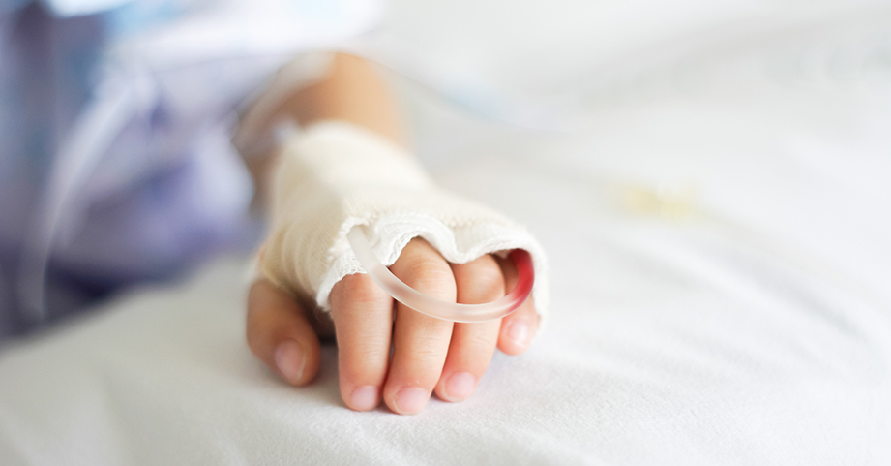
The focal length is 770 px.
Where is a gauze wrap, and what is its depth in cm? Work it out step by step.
Location: (375, 202)
Edges: (271, 197), (536, 241)
Size in pixels = sqrt((536 - 271)^2 + (241 - 197)^2) = 269 px
True size: about 6.5 cm
Distance from the camera = focal length * true size / size in pixels = 770 * 6.5 / 269 = 18.6 cm
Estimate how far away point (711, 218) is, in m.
0.25
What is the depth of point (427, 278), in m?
0.17
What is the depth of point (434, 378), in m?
0.16
